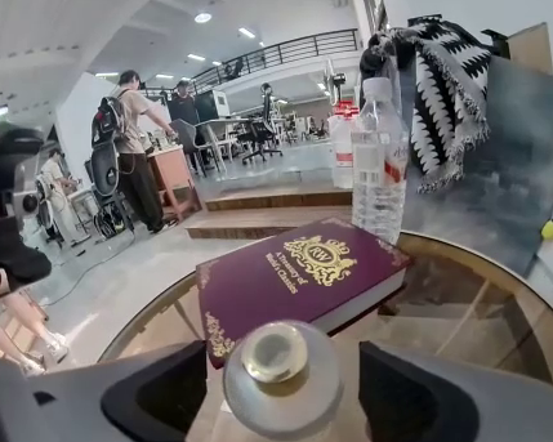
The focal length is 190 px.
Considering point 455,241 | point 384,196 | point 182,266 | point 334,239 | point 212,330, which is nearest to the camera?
point 212,330

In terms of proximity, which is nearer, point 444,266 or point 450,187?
point 444,266

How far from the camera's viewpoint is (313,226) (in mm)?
291

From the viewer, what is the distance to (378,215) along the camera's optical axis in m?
0.236

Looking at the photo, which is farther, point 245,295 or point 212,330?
point 245,295

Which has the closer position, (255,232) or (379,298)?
(379,298)

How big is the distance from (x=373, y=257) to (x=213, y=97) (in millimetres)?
3339

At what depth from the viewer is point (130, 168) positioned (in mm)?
1598

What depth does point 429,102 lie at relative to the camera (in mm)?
319

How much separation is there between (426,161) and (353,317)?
1.335 feet

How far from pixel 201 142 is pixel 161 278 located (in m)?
2.252

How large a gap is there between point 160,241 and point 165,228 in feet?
1.058

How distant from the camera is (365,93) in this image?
0.205 meters

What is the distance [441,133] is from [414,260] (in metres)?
0.356

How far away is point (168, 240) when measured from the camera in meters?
1.706

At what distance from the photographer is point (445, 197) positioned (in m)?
0.398

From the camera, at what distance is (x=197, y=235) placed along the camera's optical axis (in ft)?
5.162

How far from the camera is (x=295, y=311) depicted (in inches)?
5.94

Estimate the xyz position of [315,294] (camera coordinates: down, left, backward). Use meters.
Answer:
(0.066, -0.035, -0.165)

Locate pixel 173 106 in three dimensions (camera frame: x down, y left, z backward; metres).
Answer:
(-1.847, 1.606, -2.714)

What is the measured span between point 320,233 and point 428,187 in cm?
34.6

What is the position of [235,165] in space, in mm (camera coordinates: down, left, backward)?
(-971, 712, -3343)

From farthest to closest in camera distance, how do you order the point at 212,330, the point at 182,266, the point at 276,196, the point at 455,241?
1. the point at 276,196
2. the point at 182,266
3. the point at 455,241
4. the point at 212,330
